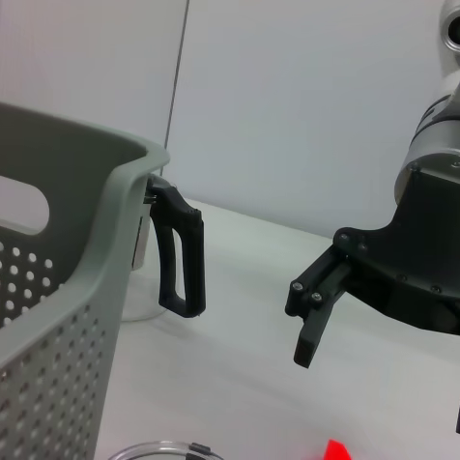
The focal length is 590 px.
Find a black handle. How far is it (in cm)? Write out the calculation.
Location: (171, 213)
Edges: (172, 187), (188, 317)
Size in the image = √((188 − 172)² + (317 − 187)²) = 131 px
True size ≈ 10.9 cm
Depth = focal length × true size / size in the image = 590 × 10.9 / 131 = 49.1 cm
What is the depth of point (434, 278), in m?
0.313
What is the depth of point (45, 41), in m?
0.584
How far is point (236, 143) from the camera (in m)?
0.866
